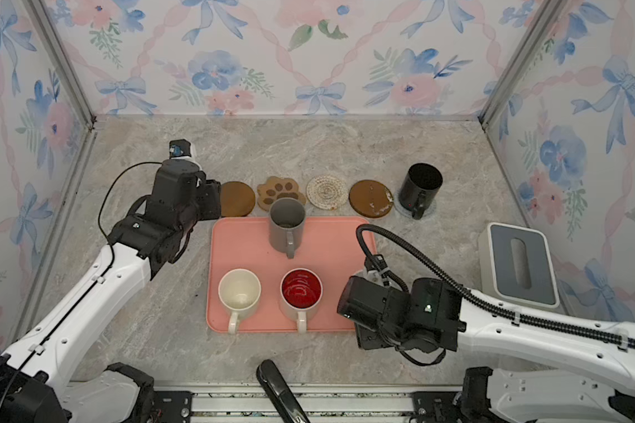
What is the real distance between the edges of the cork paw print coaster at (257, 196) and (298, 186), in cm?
10.8
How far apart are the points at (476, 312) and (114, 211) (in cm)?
81.9
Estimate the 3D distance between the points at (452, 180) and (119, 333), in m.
0.878
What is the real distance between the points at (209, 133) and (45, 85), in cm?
43.6
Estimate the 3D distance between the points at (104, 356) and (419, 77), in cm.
102.6
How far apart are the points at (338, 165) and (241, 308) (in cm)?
50.1
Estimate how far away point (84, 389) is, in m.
0.559
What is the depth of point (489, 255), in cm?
89.9
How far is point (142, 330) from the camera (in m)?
0.852
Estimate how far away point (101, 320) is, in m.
0.483
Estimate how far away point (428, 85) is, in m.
1.188
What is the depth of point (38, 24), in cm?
98.3
